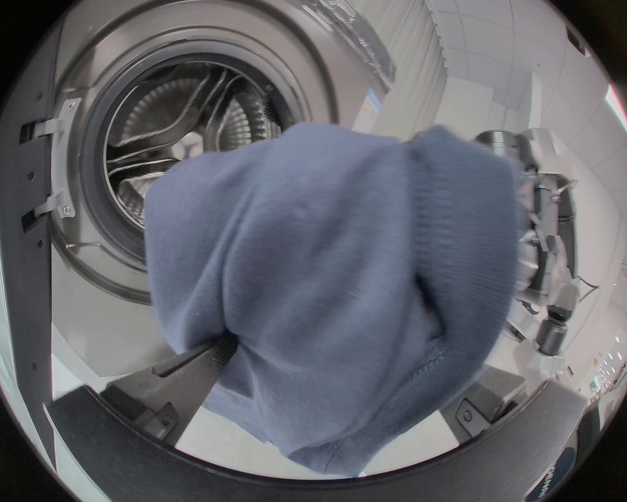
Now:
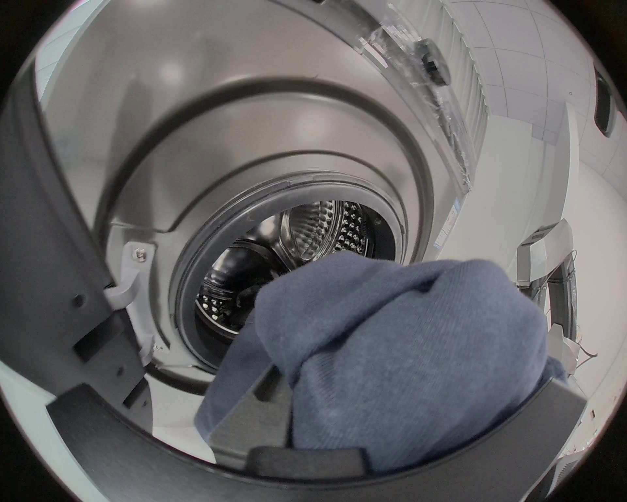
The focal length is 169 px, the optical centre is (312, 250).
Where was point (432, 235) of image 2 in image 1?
[345, 118]
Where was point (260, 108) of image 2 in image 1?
out of view
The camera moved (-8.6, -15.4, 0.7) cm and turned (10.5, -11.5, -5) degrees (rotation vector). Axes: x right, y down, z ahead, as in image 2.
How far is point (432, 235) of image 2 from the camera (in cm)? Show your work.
In image 1: (345, 118)
Lens distortion: too large to triangulate
Depth ≈ 26.8 cm
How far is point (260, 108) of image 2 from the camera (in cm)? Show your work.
In image 1: out of view, so can't triangulate
Depth ≈ 8.3 cm
